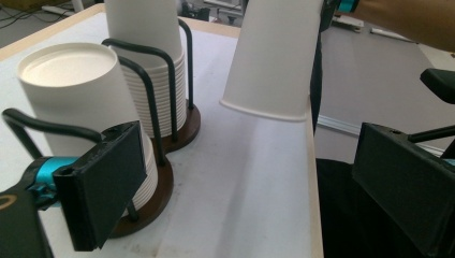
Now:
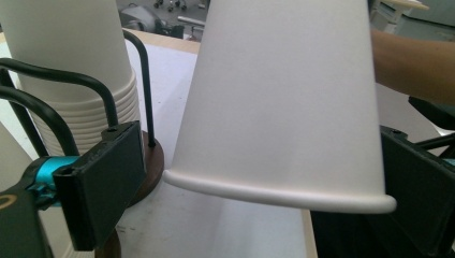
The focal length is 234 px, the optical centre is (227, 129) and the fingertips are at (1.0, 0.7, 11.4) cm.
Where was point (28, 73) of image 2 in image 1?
[123, 47]
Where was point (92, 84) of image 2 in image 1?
[163, 54]
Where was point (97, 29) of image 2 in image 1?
[164, 18]
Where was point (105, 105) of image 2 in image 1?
[169, 70]
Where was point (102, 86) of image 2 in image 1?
[167, 56]
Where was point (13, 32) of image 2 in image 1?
[111, 17]
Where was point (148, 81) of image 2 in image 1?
[191, 56]
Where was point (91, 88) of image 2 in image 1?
[162, 57]
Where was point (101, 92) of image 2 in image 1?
[167, 60]
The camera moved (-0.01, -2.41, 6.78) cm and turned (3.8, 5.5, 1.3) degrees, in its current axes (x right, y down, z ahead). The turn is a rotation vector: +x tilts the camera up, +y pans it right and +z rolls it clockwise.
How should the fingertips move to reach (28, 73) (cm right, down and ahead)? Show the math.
Match in image 1: (123, 47)
Lens distortion: small
Corrected for the turn = (123, 47) rotated by (-3.8, -5.5, -1.3) degrees = (96, 63)
Parallax in x = 96 - 28 = 68 px
Pixels from centre = 96 - 227 = -131 px
Depth = (focal length · move right - pixels from centre · move ahead) / parallax = (234 · (-0.01) - (-131) · 6.78) / 68 = (-2.34 - (-888.18)) / 68 = 885.84 / 68 = 13.0 cm
Right of the camera = (x - centre x) · depth / focal length = (28 - 227) · 13.0 / 234 = -11.1 cm
Down from the camera = (y - centre y) · depth / focal length = (73 - 129) · 13.0 / 234 = -3.1 cm
Offset = (right, down, depth) - fingertips = (-11.1, -3.1, 13.0) - (1.0, 0.7, 11.4) = (-12.1, -3.8, 1.6) cm
Between the fingers? no
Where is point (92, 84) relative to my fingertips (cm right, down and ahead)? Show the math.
Match in image 1: (163, 54)
Lens distortion: small
Corrected for the turn = (163, 54) rotated by (-3.8, -5.5, -1.3) degrees = (138, 70)
Parallax in x = 138 - 92 = 46 px
Pixels from centre = 138 - 227 = -89 px
Depth = (focal length · move right - pixels from centre · move ahead) / parallax = (234 · (-0.01) - (-89) · 6.78) / 46 = (-2.34 - (-603.42)) / 46 = 601.08 / 46 = 13.1 cm
Right of the camera = (x - centre x) · depth / focal length = (92 - 227) · 13.1 / 234 = -7.6 cm
Down from the camera = (y - centre y) · depth / focal length = (84 - 129) · 13.1 / 234 = -2.5 cm
Offset = (right, down, depth) - fingertips = (-7.6, -2.5, 13.1) - (1.0, 0.7, 11.4) = (-8.6, -3.2, 1.7) cm
Between the fingers? no
